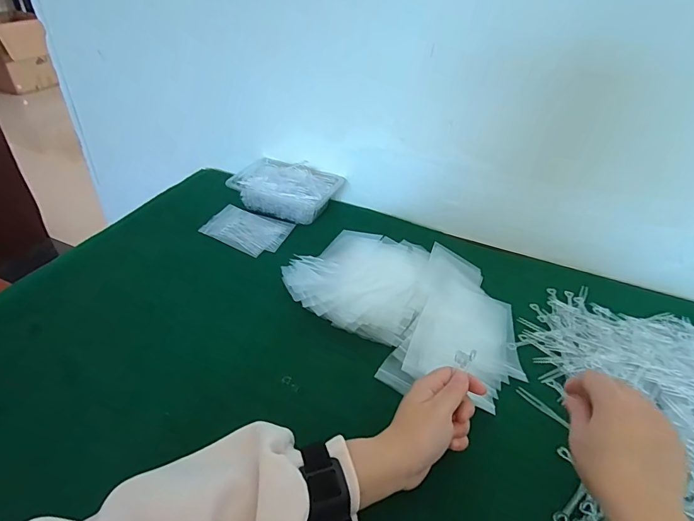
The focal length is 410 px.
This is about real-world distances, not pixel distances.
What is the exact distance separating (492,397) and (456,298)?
131mm

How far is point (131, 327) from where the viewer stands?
2.016 ft

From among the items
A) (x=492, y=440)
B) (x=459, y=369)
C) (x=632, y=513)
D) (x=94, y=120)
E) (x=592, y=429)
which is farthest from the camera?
(x=94, y=120)

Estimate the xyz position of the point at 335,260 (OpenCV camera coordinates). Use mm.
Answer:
(-19, 0, 583)

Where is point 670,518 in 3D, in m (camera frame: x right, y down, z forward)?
(0.213, 0.171, 0.286)

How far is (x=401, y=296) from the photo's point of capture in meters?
0.526

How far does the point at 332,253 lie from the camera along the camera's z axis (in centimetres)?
60.1

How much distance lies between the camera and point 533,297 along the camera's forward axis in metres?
0.593

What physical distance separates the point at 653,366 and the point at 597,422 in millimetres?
212

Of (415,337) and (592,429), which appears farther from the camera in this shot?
(415,337)

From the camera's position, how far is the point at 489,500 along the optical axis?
1.455 feet

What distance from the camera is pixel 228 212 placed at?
2.261 ft

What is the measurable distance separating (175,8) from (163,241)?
0.627 meters

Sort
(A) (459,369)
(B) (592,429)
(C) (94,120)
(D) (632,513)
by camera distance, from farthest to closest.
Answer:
(C) (94,120)
(A) (459,369)
(B) (592,429)
(D) (632,513)

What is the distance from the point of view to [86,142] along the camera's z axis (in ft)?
3.028

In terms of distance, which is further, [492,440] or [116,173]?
[116,173]

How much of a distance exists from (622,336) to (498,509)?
0.262 m

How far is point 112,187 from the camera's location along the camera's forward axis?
1017mm

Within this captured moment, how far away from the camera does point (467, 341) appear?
0.504 metres

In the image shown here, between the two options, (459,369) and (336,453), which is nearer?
(336,453)

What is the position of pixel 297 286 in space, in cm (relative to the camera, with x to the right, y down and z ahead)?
(-6.7, 3.5, 54.2)

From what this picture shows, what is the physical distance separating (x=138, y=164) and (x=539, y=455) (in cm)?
104.9

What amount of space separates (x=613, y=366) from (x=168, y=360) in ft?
2.043
